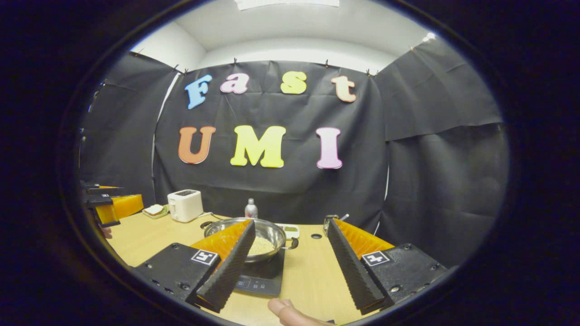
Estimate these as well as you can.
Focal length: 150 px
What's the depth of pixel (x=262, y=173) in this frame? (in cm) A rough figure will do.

The depth is 94 cm.

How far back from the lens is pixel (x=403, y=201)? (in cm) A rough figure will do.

Somewhere near 69 cm.

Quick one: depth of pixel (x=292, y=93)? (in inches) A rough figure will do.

Roughly 39 in from the viewpoint.

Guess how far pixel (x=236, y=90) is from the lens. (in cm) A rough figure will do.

I'd estimate 94 cm.

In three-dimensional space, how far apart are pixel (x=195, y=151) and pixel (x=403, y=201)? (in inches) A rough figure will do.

The distance is about 57 in.

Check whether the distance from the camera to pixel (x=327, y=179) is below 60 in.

yes

